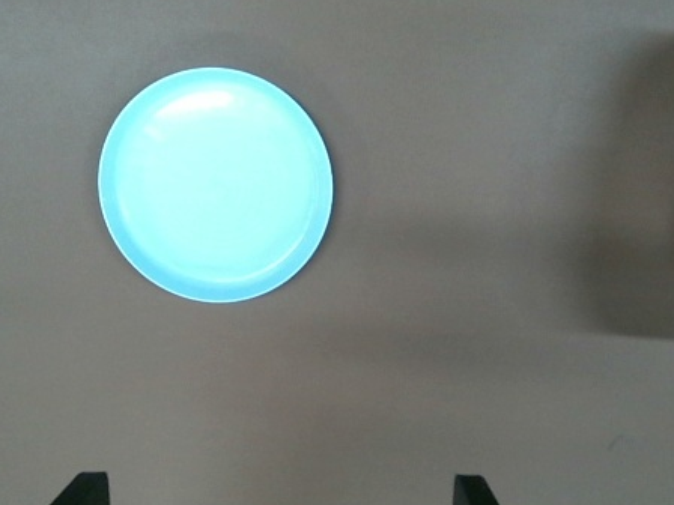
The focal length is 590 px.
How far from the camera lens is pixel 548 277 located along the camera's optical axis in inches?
20.29

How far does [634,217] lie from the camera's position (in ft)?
1.675

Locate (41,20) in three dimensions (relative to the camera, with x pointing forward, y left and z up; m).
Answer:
(0.446, 0.226, 0.177)

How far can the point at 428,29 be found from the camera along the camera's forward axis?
1.540 ft

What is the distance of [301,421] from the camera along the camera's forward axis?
524 mm

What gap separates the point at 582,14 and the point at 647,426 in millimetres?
375

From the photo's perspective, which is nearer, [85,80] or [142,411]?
[85,80]

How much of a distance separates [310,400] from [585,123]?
333mm

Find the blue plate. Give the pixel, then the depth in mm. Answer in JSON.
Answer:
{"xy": [215, 185], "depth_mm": 474}

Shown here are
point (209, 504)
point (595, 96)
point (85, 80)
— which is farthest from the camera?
point (209, 504)

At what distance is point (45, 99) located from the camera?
0.457 meters

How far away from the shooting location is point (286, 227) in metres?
0.484

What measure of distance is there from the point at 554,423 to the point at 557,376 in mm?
47

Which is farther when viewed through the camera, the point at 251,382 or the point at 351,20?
the point at 251,382

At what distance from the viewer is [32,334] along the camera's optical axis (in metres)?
0.491

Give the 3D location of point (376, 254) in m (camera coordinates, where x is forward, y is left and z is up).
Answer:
(0.500, -0.034, -0.003)

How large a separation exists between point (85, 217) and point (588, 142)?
42.2cm

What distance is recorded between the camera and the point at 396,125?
482 millimetres
